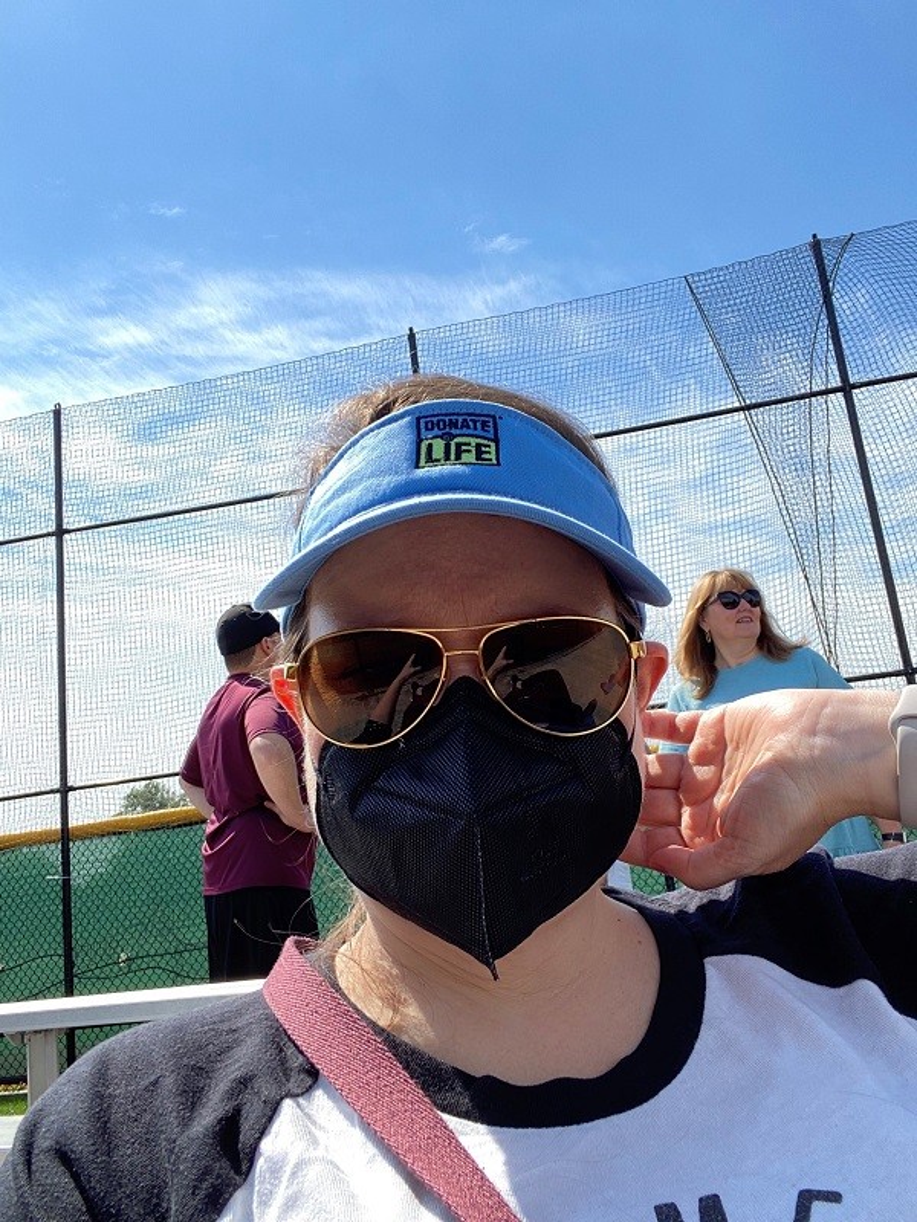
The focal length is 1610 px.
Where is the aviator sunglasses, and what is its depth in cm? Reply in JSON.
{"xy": [417, 662], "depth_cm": 62.8}
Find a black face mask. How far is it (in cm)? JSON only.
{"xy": [479, 821], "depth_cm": 59.9}
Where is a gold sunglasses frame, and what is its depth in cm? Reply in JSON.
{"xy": [433, 634], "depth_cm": 63.1}
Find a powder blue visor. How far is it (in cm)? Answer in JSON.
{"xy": [462, 484], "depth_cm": 63.4}
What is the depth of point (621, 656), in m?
0.646
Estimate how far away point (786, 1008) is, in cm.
62.4
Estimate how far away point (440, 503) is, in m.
0.624
